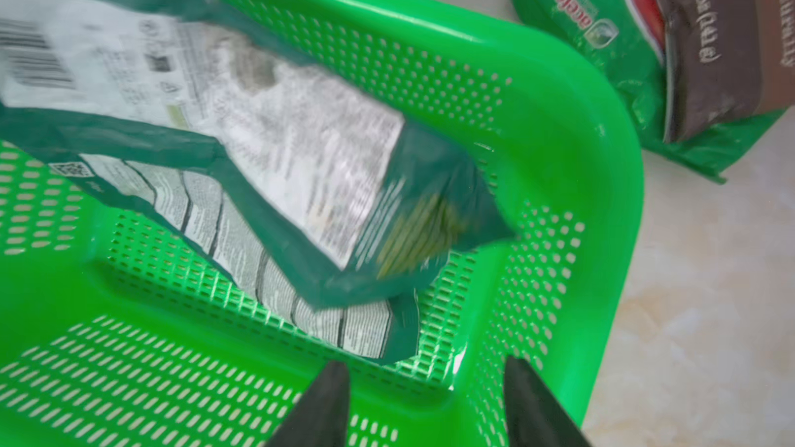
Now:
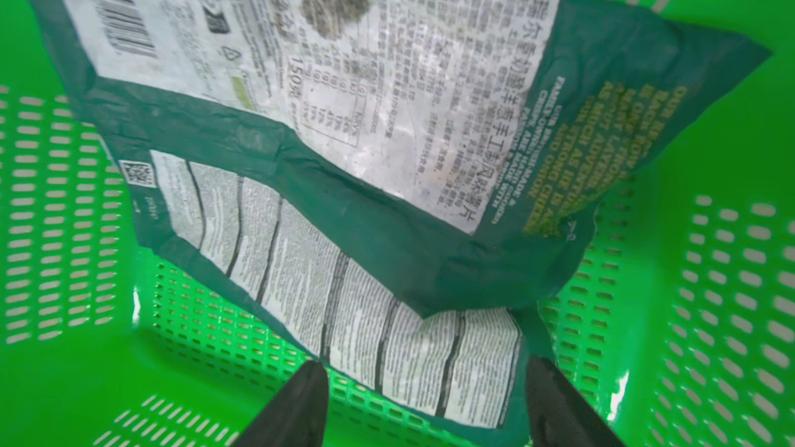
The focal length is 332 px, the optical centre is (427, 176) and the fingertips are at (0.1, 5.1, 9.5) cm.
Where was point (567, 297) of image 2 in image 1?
[440, 282]
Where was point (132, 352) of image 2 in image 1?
[86, 279]
